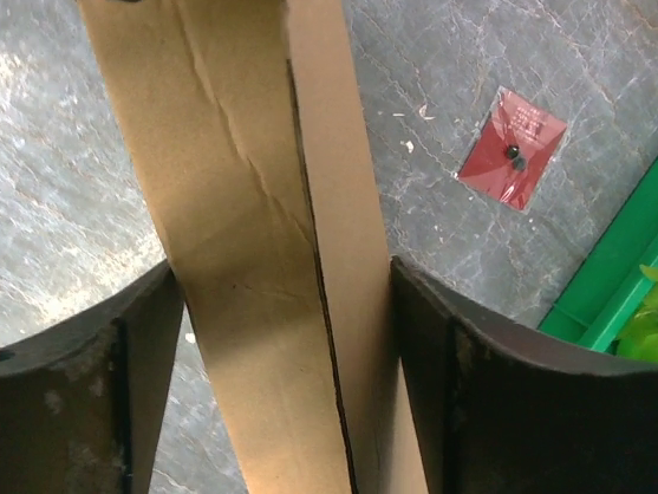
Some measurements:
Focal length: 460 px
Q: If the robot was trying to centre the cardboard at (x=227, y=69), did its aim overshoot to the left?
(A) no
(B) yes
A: A
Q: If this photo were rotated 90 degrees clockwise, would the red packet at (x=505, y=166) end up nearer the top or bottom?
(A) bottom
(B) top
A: A
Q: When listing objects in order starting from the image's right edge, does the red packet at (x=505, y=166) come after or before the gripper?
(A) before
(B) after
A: A
